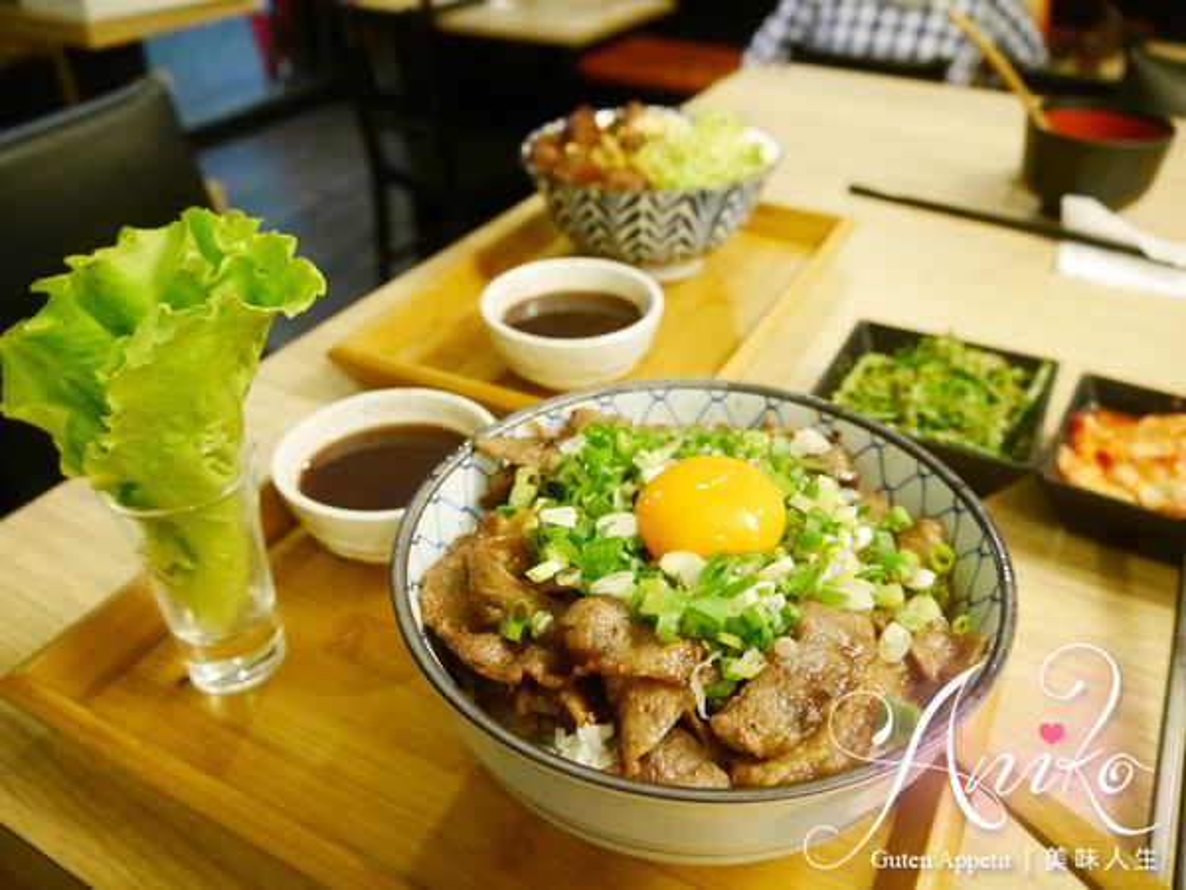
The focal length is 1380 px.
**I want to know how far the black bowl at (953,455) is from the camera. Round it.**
That's 55 centimeters.

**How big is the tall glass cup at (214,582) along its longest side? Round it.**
About 7 centimeters.

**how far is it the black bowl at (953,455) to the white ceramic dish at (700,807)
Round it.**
It comes to 22 centimeters.

